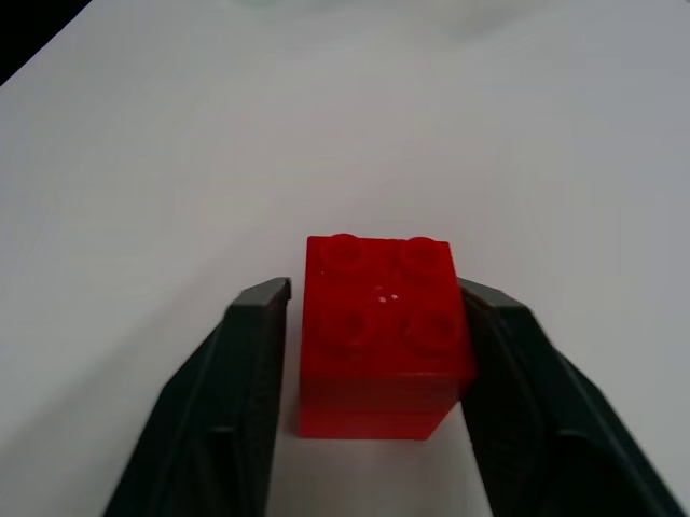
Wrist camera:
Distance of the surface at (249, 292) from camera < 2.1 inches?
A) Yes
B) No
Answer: B
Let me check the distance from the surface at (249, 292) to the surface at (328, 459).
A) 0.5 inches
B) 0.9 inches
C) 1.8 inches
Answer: C
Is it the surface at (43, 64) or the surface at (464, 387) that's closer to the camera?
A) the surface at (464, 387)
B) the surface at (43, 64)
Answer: A
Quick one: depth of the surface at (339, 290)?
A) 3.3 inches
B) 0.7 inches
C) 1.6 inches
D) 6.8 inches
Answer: A
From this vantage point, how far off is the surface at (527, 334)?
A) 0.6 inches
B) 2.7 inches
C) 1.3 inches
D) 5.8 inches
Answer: B
